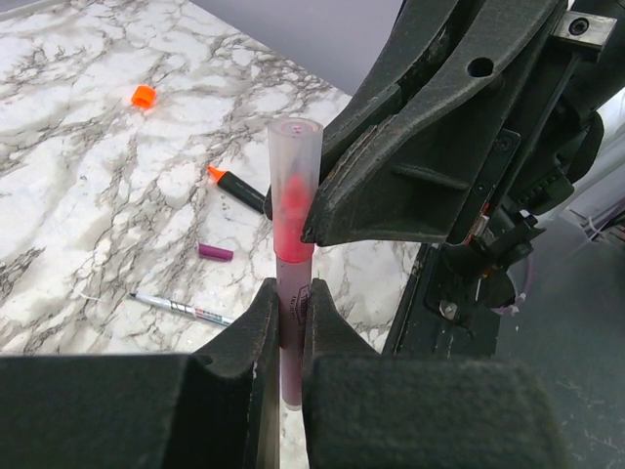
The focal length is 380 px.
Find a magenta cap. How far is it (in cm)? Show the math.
Pixel: (207, 251)
Opposite edges: (198, 249), (232, 256)
Size in the image = √((232 - 198)² + (256 - 249)²) = 35 px
Real size ≈ 4.1 cm
Distance from the camera = focal length × real size / size in the image = 380 × 4.1 / 35 = 44.5 cm
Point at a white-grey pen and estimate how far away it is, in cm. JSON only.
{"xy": [163, 303], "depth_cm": 40.1}
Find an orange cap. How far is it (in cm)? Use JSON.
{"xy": [144, 97], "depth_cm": 55.0}
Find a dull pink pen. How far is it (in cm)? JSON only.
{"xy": [294, 137], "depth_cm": 9.1}
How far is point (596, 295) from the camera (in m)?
0.641
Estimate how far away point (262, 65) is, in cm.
70.8
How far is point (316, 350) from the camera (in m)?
0.080
